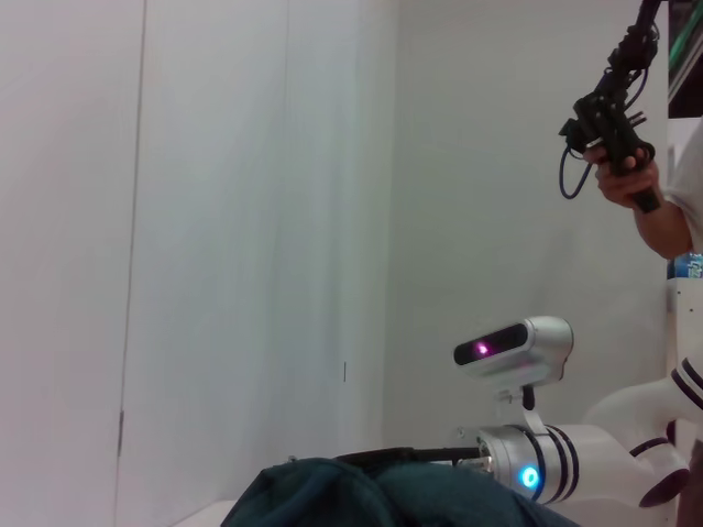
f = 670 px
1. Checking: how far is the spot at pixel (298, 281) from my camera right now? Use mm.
Around 1114 mm
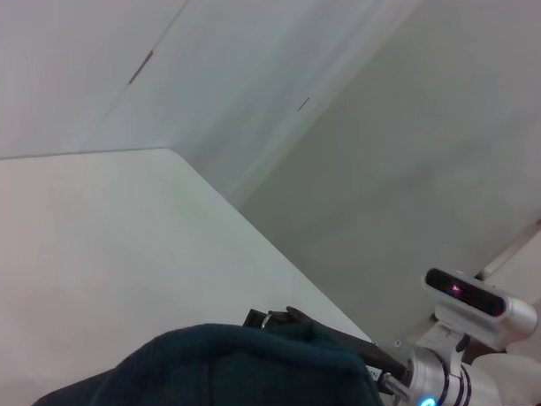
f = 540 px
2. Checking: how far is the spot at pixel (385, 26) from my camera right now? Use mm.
Around 1395 mm
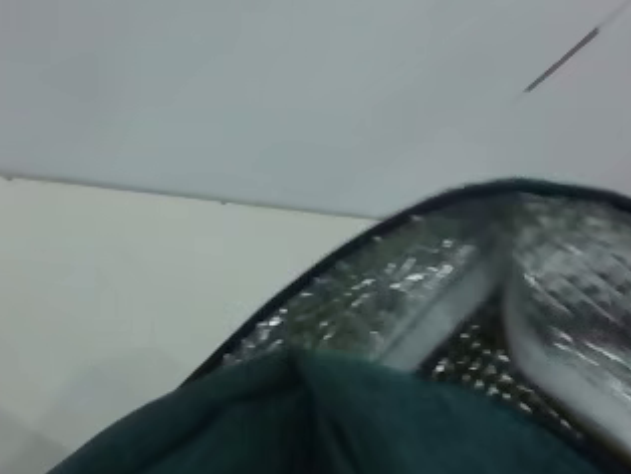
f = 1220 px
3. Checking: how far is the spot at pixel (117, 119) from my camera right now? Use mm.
Around 460 mm
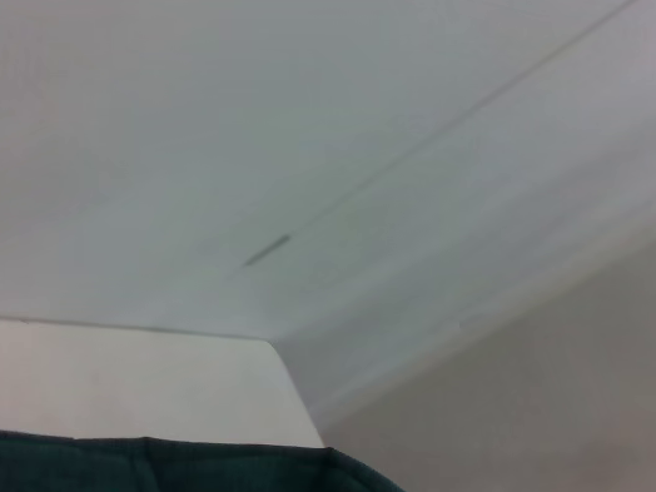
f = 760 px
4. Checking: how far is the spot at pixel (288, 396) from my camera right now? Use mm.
Around 800 mm
